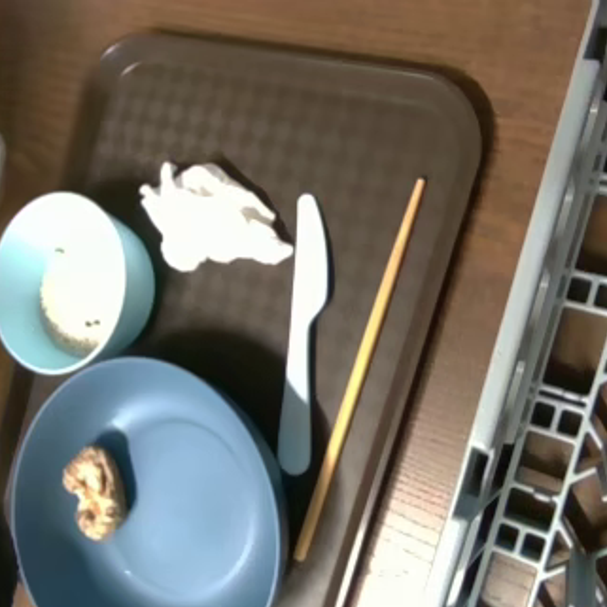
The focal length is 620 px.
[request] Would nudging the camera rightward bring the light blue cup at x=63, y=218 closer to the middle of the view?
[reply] No.
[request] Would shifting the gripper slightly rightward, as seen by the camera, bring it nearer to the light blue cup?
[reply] No.
